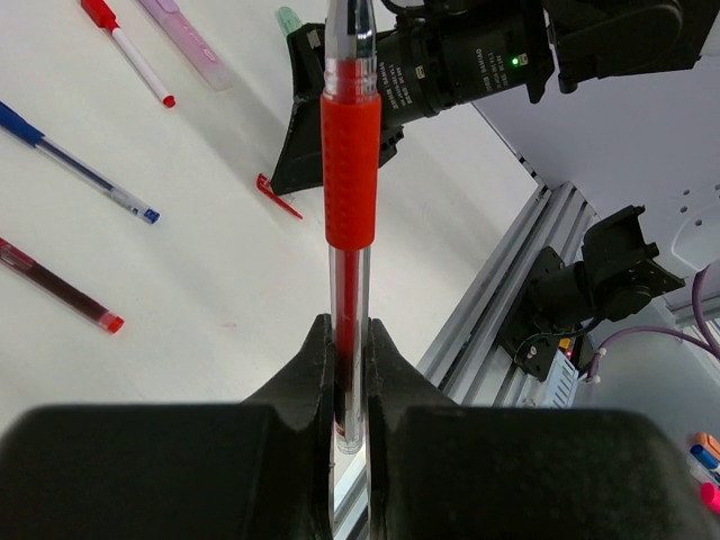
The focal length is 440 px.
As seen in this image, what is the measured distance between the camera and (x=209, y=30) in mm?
411

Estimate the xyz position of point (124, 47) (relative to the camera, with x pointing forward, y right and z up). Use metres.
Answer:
(0.344, -0.189, 0.180)

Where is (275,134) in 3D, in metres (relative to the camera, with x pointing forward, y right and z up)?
(0.402, -0.080, 0.129)

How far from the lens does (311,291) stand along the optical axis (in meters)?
0.35

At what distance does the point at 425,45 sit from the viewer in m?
0.26

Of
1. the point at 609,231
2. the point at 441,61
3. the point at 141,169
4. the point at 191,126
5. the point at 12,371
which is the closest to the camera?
the point at 12,371

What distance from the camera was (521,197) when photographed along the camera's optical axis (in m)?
0.62

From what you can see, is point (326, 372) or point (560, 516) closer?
point (560, 516)

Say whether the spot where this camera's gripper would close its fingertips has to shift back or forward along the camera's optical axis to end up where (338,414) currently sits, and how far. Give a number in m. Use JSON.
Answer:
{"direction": "back", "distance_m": 0.028}

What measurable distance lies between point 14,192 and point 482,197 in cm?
47.1

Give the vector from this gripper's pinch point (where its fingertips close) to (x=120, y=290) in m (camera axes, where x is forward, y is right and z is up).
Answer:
(0.124, -0.149, 0.009)

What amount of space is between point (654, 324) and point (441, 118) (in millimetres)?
461

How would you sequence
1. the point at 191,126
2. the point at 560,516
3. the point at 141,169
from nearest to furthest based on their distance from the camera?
the point at 560,516 < the point at 141,169 < the point at 191,126

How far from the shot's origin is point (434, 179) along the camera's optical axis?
0.51 meters

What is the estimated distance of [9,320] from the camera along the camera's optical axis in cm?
23.5

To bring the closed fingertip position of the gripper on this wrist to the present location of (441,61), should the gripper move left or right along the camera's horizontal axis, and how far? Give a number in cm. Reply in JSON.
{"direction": "right", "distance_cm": 5.0}

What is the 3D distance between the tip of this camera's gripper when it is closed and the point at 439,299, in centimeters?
29.5

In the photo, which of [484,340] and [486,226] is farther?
[486,226]

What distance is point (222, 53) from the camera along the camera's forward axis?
0.41 m

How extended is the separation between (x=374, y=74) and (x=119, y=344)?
0.25 m

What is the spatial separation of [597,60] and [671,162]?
53.5 cm

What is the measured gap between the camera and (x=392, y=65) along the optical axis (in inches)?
10.72

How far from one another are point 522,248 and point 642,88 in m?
0.30

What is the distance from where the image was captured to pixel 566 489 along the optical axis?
0.101 feet

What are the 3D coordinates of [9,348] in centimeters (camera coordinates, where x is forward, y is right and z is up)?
(23.0, -18.7, -3.9)

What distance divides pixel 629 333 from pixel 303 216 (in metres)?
0.50

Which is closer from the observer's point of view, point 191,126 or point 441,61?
point 441,61
